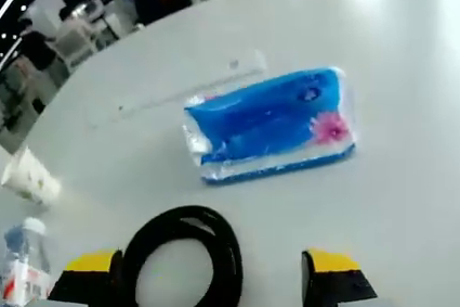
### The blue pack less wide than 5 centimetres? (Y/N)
N

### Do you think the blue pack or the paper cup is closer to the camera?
blue pack

